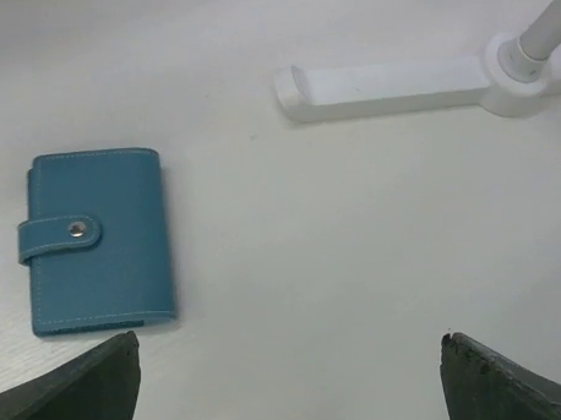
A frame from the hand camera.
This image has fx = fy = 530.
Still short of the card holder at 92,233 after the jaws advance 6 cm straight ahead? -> yes
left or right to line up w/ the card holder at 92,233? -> left
